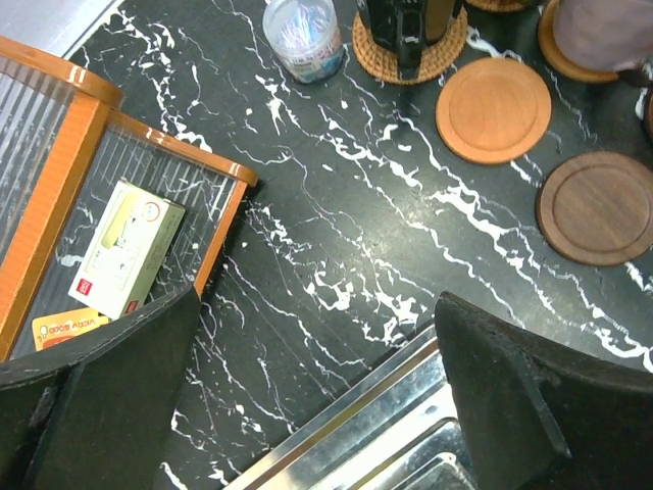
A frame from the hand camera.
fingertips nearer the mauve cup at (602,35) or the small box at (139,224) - the small box
